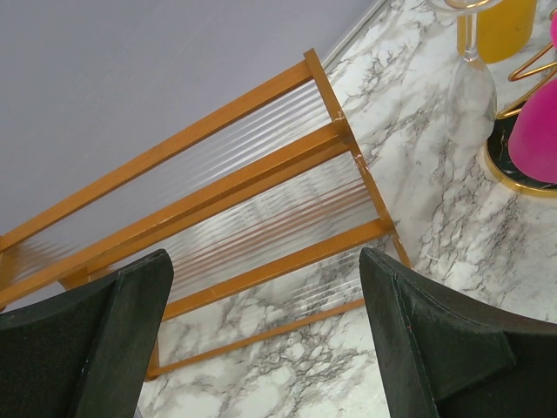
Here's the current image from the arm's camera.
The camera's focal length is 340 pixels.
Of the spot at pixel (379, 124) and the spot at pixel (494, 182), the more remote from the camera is the spot at pixel (379, 124).
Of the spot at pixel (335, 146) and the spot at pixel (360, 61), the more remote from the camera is the spot at pixel (360, 61).
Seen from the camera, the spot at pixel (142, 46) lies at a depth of 51.1 cm.
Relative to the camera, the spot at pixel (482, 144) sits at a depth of 51.7 cm.
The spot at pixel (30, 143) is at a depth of 49.1 cm.
